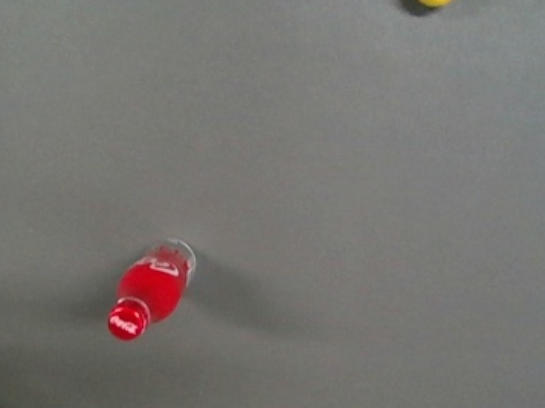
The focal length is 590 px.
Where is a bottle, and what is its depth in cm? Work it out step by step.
Location: (154, 281)
Edges: (129, 268), (171, 311)
Size in pixels = sqrt((171 - 129)^2 + (311 - 268)^2) = 60 px
Physical size: about 5.0 cm
Distance from the camera = focal length * physical size / size in pixels = 590 * 5.0 / 60 = 49.2 cm
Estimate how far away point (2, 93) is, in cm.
57.1
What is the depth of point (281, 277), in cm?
62.0
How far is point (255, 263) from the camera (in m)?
0.616
